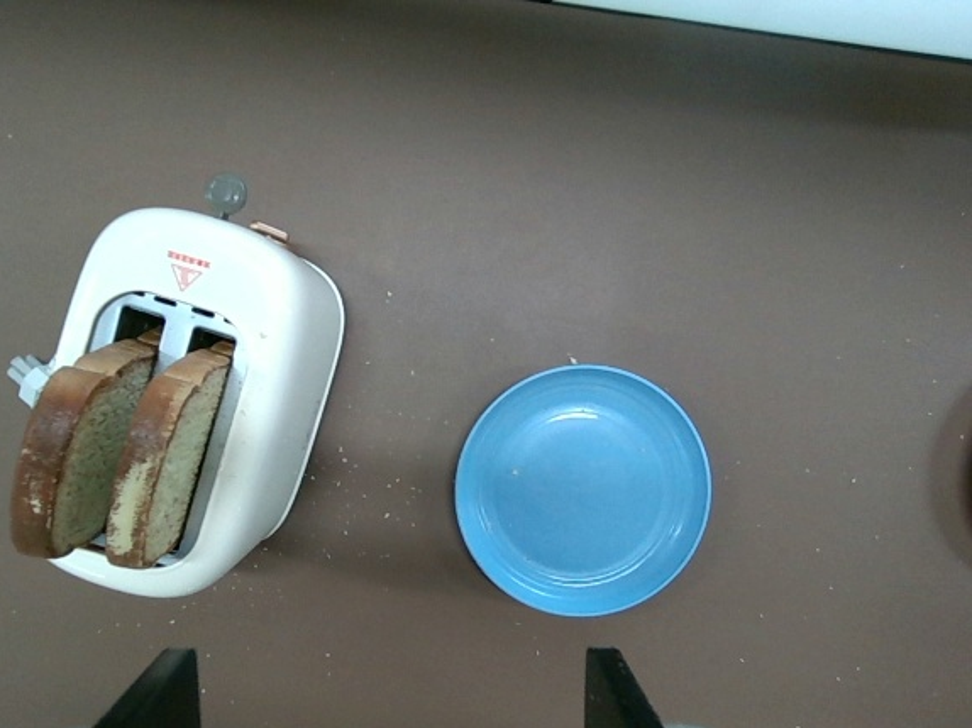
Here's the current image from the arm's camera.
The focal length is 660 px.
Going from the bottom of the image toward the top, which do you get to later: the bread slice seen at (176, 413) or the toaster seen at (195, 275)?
the toaster
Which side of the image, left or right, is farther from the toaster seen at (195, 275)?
right
